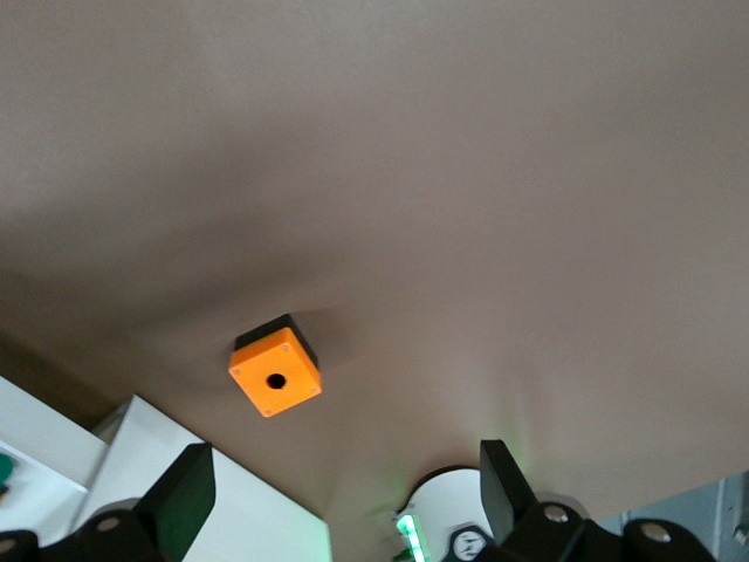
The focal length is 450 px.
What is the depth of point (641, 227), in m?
0.55
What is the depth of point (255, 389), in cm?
48.9
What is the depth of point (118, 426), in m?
0.49
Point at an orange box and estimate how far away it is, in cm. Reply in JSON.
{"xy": [274, 362], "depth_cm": 47.7}
